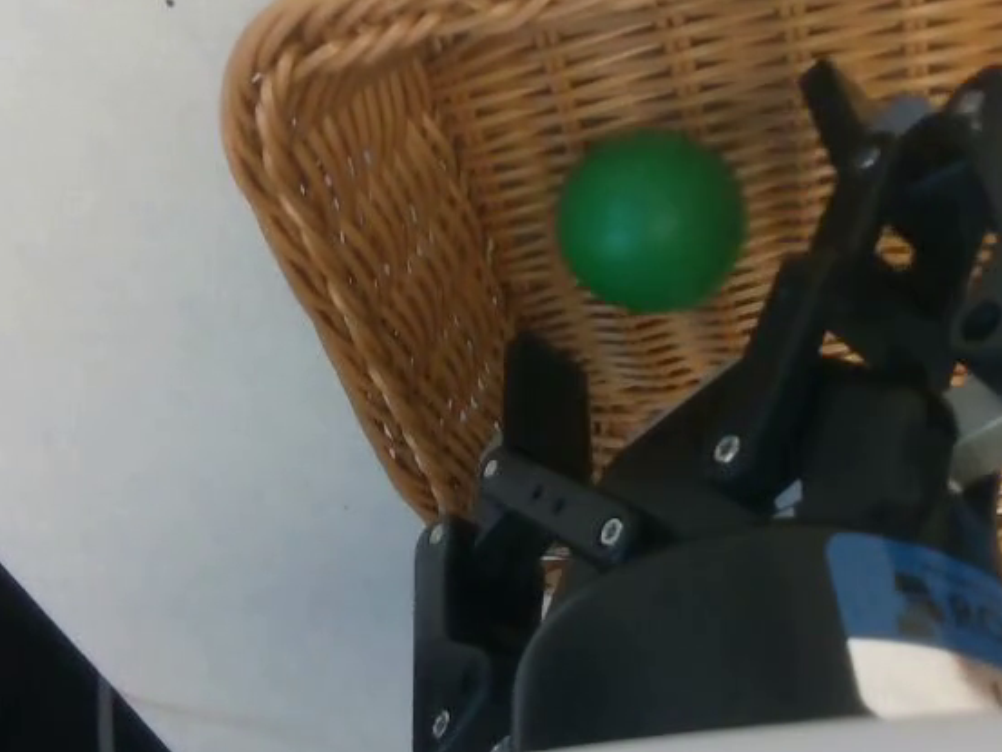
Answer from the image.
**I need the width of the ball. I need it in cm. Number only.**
4.5

